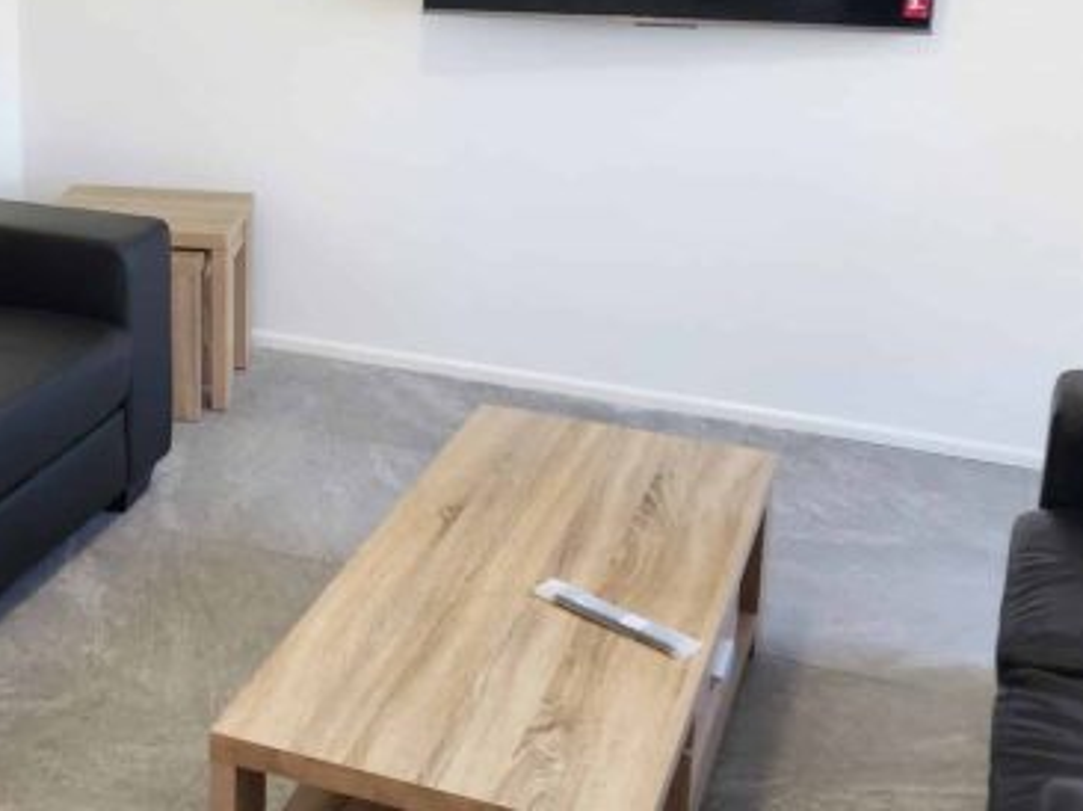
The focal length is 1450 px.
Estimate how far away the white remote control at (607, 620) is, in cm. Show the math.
Edges: (538, 583), (695, 653)
True span across the view ≈ 24.3 cm
Apparent span = √((695 − 538)² + (653 − 583)²) = 172 px
Distance from the camera = focal length × true span / apparent span = 1450 × 24.3 / 172 = 204.9 cm
